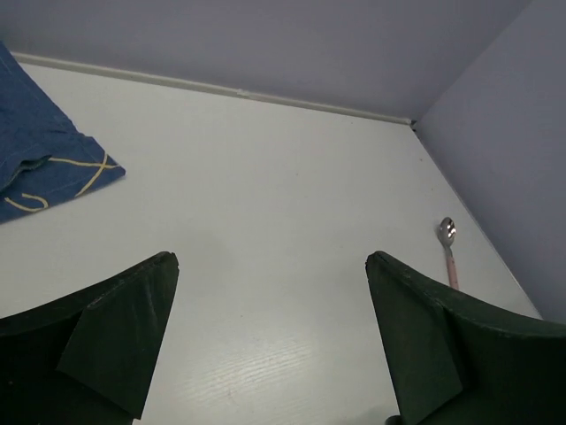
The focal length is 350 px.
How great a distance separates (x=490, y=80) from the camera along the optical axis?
0.82 m

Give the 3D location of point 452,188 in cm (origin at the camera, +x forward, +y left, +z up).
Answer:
(85.2, -41.3, 7.3)

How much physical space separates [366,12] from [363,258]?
1.522 feet

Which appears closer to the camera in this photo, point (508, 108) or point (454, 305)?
point (454, 305)

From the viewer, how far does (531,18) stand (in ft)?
2.44

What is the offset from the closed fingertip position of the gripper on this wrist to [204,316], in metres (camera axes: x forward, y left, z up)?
(0.248, 0.087, -0.098)

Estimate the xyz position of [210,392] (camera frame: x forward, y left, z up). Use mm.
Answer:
(355, 78, -181)

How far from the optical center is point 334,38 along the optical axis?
0.68m

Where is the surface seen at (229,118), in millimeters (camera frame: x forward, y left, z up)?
(625, 101, 180)

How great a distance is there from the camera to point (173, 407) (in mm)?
333

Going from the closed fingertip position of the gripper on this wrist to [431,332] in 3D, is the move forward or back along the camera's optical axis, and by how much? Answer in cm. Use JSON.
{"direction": "back", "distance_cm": 6.2}

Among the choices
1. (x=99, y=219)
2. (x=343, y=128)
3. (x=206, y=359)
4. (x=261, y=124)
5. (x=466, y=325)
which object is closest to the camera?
(x=466, y=325)

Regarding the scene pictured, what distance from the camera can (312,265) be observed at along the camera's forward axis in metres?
0.51

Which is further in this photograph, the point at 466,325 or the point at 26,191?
the point at 26,191

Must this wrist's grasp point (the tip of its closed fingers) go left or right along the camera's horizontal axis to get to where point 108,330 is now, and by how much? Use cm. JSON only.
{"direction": "left", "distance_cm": 4.2}

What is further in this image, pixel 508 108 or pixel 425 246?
pixel 508 108

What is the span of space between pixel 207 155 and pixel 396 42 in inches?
19.36

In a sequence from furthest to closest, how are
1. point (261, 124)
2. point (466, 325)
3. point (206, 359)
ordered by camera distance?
point (261, 124) > point (206, 359) > point (466, 325)

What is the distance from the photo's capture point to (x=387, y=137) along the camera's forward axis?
85.0 centimetres

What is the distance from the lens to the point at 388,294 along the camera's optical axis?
0.12 meters

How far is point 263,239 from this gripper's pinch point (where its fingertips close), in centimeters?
34.6

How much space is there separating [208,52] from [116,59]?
0.509 feet

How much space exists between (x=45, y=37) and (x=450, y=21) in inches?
29.88

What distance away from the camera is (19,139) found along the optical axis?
39.7 cm

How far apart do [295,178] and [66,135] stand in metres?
0.34

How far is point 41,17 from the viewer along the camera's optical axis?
491 millimetres

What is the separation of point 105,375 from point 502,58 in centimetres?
98.4
